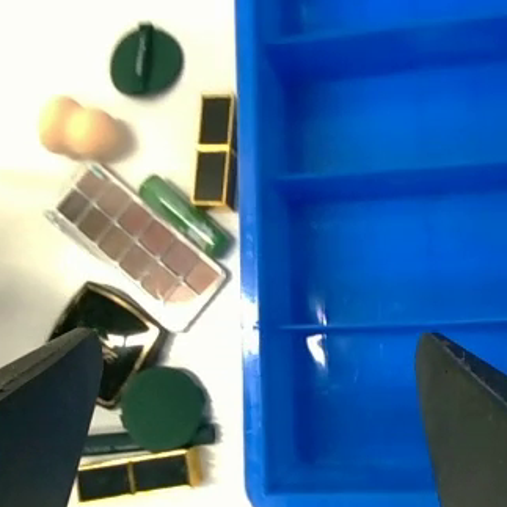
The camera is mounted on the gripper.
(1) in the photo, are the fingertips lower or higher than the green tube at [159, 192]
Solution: lower
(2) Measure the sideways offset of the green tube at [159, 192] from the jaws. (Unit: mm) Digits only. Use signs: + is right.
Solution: -74
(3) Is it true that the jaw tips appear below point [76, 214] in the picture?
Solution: yes
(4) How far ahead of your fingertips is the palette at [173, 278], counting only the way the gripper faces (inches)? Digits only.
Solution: 6.7
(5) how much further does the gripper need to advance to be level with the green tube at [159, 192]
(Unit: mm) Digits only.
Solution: 213
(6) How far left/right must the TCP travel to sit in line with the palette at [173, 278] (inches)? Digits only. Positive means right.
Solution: -2.5
